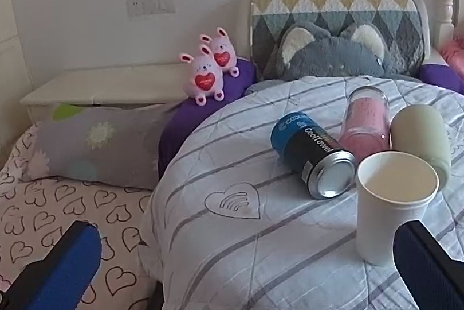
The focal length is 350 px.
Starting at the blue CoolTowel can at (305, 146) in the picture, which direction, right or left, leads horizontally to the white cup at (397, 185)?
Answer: right
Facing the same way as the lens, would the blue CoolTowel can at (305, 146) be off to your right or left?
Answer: right
